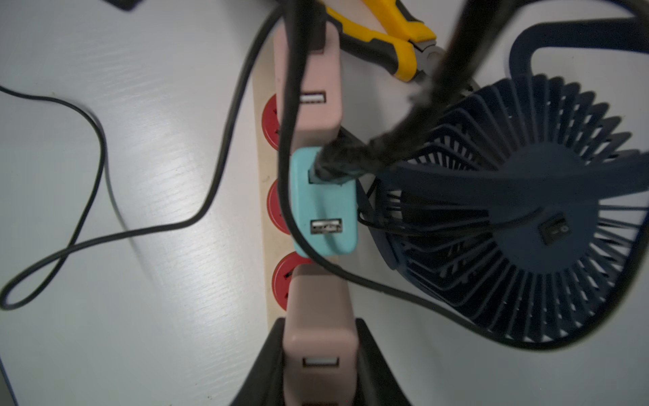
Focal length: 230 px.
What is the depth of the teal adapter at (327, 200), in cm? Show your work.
True size ~ 2.5 cm
Endpoints: (291, 202), (356, 200)
Size in the image = sqrt((356 - 291)**2 + (202 - 200)**2) = 65 px
Depth = focal length * true size / size in the image = 230 * 2.5 / 65 = 8.8 cm
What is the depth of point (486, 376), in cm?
18.1
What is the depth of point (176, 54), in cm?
15.5
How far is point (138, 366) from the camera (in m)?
0.156
